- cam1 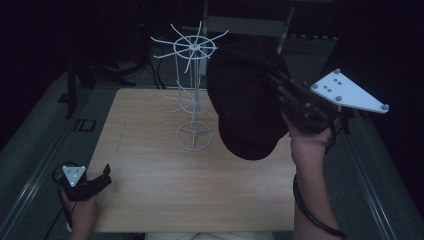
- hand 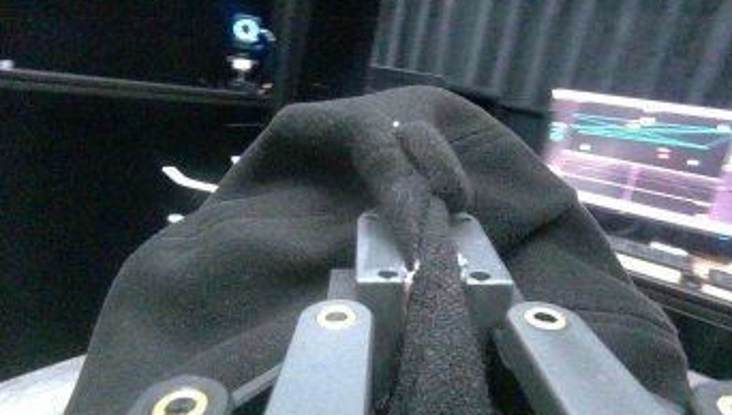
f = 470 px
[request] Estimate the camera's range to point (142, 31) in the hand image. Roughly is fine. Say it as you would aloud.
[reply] Forty-three inches
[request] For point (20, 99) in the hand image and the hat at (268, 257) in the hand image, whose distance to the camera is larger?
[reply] Point (20, 99) in the hand image
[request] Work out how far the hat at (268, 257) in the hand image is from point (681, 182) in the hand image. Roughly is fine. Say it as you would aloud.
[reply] Sixty-one inches
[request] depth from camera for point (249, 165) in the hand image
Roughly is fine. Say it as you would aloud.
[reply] Six inches
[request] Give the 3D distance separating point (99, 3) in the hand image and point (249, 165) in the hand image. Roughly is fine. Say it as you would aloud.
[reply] Forty-three inches
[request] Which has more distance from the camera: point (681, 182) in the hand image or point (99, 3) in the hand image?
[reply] Point (681, 182) in the hand image
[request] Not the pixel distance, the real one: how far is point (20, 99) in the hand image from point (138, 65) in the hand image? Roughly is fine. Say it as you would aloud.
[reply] Ten inches
